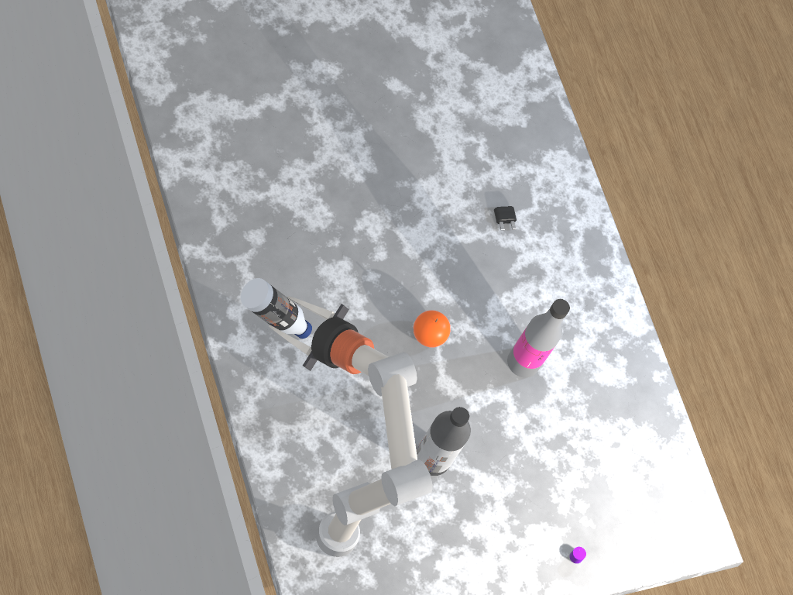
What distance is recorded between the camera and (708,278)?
4802mm

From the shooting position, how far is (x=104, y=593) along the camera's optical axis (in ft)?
13.496

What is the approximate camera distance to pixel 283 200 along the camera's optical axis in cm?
363.0

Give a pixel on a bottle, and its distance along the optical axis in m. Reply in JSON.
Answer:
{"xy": [444, 440], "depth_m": 3.337}

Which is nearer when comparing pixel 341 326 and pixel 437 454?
pixel 341 326

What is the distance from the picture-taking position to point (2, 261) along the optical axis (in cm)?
441.6

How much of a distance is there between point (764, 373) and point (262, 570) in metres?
1.301

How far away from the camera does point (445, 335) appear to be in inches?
138.97

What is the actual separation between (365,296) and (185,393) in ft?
1.974

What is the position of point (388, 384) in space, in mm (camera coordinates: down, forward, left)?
(133, 3086, 12)

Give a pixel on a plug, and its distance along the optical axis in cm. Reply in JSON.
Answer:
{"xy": [505, 216], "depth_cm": 369.9}

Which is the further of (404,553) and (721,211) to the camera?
(721,211)

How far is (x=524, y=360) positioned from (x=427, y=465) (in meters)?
0.263

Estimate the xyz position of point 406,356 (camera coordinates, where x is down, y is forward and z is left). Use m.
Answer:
(0.091, 3.114, -0.016)

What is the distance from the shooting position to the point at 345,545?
10.935ft

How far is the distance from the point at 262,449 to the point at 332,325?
13.46 inches

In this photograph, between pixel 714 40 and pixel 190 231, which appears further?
pixel 714 40

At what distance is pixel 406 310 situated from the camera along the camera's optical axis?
3.588 m

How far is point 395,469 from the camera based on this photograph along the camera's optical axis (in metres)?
2.977
